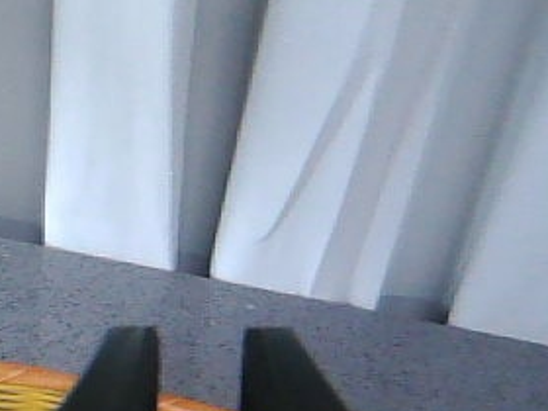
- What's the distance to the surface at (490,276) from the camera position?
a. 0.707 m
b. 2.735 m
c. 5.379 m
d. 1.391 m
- a. 0.707 m
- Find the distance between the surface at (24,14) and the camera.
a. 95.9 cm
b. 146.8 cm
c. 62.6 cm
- c. 62.6 cm
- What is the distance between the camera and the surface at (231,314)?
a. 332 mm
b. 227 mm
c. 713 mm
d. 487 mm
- c. 713 mm
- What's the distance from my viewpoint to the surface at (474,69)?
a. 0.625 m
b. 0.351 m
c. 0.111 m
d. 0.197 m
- a. 0.625 m
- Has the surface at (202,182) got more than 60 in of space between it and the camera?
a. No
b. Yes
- a. No
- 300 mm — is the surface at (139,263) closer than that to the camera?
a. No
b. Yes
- a. No
